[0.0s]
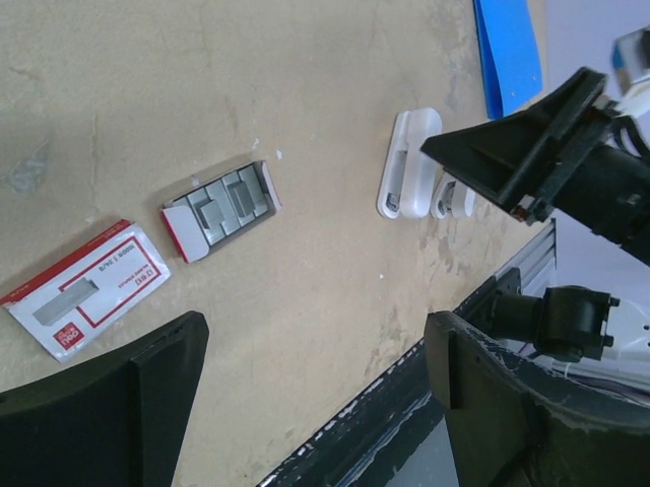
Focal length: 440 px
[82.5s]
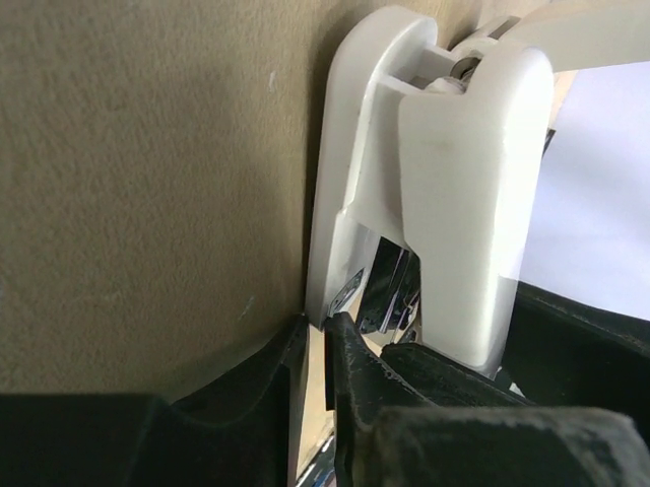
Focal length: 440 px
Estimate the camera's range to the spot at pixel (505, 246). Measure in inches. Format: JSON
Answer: {"result_in": 3.5}
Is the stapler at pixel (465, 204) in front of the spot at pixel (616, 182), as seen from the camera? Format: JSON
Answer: {"result": true}
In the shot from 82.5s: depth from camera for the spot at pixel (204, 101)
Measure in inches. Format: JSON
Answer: {"result_in": 2.8}
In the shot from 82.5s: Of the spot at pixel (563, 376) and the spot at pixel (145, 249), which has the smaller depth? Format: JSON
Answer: {"result": "spot at pixel (145, 249)"}
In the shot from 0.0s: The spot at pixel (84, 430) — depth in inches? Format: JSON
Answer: {"result_in": 3.1}
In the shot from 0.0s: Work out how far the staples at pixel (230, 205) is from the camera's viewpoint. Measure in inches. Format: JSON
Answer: {"result_in": 11.1}
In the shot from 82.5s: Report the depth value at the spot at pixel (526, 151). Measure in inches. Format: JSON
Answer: {"result_in": 3.0}
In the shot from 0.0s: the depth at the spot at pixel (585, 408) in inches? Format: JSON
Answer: {"result_in": 2.7}
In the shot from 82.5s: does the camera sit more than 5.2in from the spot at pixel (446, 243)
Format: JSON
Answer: {"result": false}
